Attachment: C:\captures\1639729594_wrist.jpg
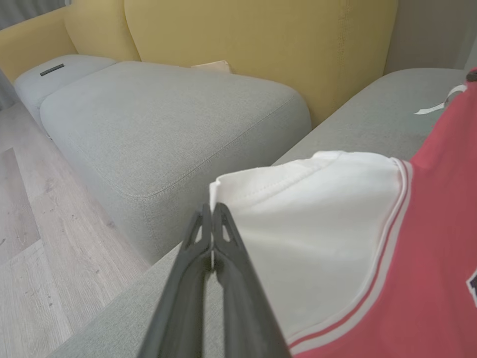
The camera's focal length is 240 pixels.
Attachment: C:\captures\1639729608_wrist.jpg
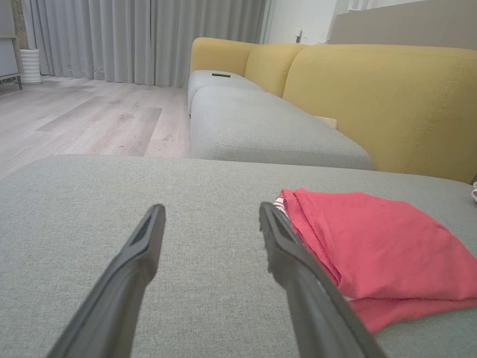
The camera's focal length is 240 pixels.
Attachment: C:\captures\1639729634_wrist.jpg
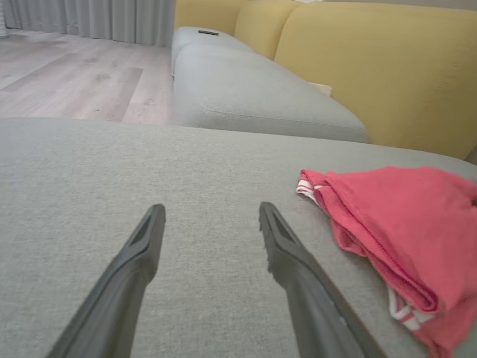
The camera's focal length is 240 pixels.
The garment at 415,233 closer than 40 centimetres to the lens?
Yes.

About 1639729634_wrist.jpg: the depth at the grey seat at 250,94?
71.2 centimetres.

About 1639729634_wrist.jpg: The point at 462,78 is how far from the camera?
64.4 centimetres.

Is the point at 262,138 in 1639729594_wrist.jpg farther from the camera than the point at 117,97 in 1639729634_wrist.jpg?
No.

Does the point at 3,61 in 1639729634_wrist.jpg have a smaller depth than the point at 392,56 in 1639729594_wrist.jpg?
No.

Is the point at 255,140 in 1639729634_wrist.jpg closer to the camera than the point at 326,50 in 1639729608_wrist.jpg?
Yes.

